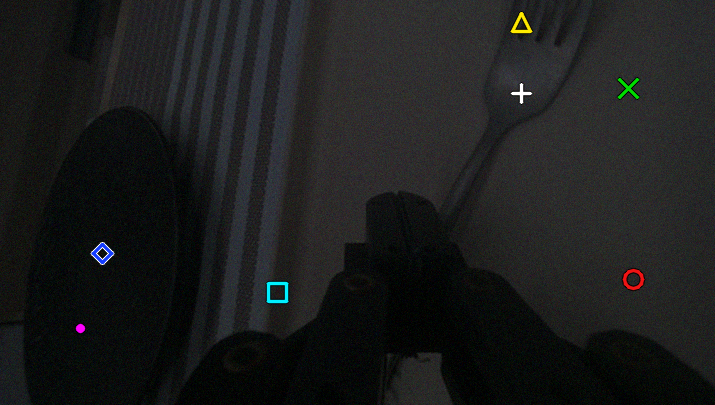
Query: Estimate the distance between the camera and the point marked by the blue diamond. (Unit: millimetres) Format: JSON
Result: {"value_mm": 249}
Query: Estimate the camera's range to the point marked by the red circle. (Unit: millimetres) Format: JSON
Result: {"value_mm": 91}
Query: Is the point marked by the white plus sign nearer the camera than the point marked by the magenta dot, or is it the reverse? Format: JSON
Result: {"value": "point marked by the white plus sign"}
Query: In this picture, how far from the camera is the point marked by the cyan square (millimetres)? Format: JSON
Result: {"value_mm": 149}
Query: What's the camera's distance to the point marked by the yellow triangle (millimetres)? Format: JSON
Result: {"value_mm": 118}
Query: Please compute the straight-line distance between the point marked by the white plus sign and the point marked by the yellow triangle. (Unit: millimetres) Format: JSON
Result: {"value_mm": 25}
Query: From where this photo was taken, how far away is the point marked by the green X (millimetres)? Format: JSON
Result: {"value_mm": 99}
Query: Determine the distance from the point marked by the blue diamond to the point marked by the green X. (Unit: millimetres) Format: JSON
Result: {"value_mm": 299}
